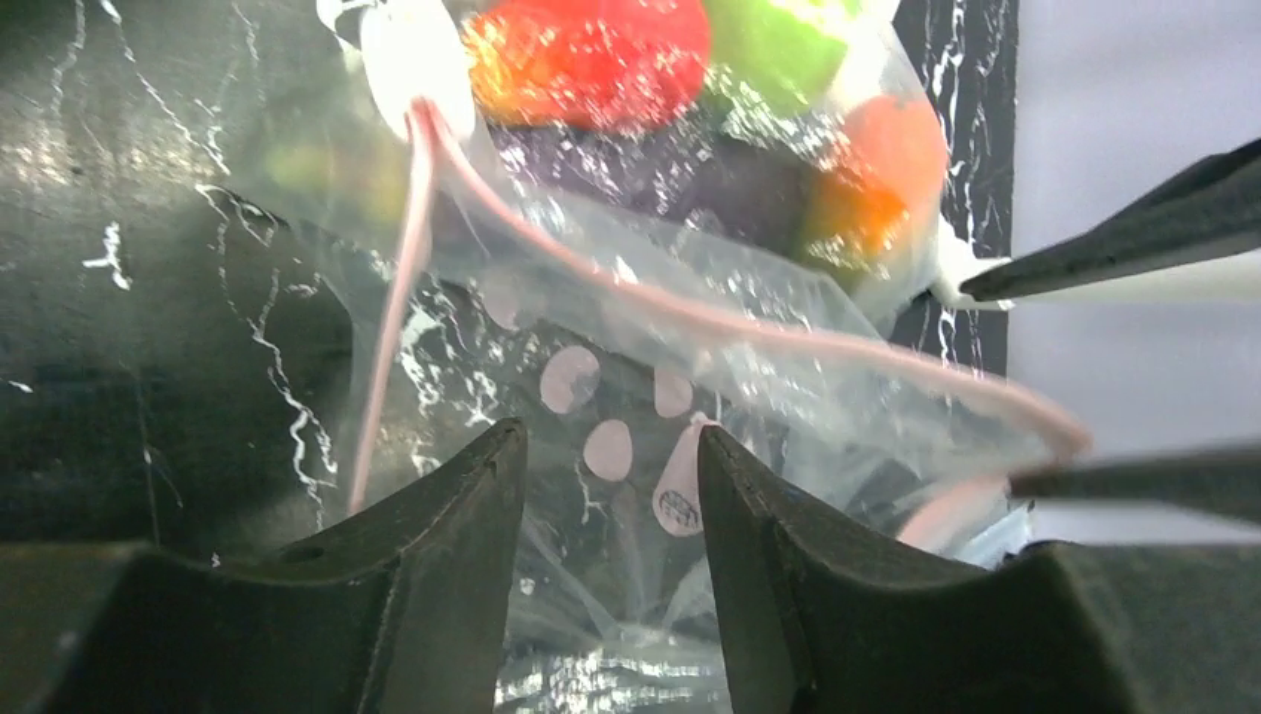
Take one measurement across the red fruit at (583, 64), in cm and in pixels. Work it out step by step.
Actual size ≈ 7.4 cm
Endpoints: (473, 64), (707, 64)
Apparent size = 707 - 473 = 234 px
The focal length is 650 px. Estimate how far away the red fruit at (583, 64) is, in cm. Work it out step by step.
Depth = focal length × actual size / apparent size = 650 × 7.4 / 234 = 20.6 cm
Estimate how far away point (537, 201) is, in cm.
21.2
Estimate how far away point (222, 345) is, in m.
0.176
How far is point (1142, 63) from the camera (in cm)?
50.1
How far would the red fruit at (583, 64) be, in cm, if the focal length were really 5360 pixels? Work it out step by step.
Depth = focal length × actual size / apparent size = 5360 × 7.4 / 234 = 169.5 cm
